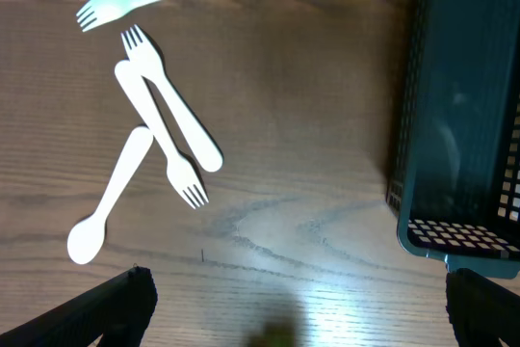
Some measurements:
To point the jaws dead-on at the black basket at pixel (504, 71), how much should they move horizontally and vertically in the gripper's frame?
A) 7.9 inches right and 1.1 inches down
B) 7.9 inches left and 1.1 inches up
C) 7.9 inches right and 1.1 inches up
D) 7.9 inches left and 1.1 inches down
C)
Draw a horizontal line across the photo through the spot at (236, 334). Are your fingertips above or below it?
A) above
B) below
A)
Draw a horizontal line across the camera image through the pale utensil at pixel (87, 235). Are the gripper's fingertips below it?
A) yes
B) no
A)
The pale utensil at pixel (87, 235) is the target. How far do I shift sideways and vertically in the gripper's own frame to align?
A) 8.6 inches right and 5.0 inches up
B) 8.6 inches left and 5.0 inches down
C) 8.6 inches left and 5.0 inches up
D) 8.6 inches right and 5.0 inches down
B)
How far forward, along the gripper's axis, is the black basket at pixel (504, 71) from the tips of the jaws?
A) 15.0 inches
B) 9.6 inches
B)
